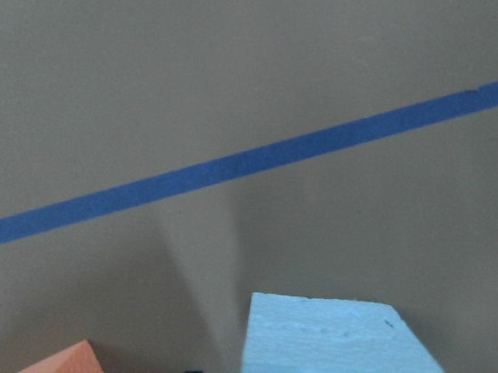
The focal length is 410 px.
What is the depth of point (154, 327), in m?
0.17
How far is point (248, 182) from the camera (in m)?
0.17
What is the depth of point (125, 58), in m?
0.17
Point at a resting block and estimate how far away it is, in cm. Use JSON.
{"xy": [298, 335], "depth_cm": 13.5}
